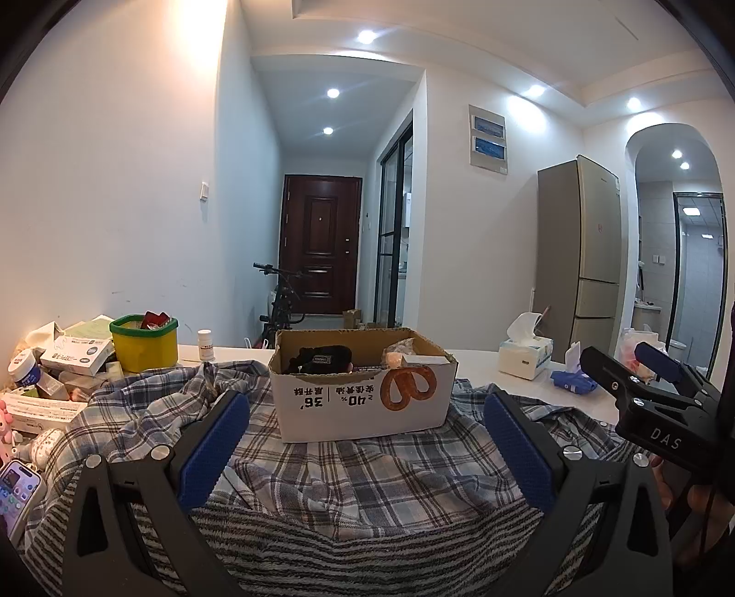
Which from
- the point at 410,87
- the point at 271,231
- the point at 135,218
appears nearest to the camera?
the point at 135,218

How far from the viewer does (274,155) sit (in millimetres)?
2934

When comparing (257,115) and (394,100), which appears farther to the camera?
(394,100)

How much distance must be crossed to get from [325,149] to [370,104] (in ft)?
4.882

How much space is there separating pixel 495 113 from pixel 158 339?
2341 millimetres

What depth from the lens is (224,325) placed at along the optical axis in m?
1.710

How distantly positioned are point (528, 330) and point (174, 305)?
1.270 meters

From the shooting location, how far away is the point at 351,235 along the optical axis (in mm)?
4212

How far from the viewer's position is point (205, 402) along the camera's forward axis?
1.037 feet

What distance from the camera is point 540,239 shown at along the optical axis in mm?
1785

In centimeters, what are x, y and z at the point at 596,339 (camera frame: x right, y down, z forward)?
(158.6, 20.6, 147.5)

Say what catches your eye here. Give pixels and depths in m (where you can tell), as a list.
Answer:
- plaid shirt (368, 478): 0.246 m
- grey striped cloth (368, 551): 0.144 m
- cardboard box (363, 404): 0.303 m
- phone (16, 496)
- small white bottle (206, 346): 0.506 m
- pale wrapped packet (400, 352)

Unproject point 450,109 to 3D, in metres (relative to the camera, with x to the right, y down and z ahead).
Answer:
(0.580, -1.384, 1.535)

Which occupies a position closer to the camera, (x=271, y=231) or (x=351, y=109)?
(x=351, y=109)

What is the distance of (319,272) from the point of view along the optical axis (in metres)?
4.226

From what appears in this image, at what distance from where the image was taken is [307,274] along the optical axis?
419.9 centimetres

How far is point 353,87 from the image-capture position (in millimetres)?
1855

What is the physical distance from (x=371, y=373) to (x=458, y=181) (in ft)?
5.664
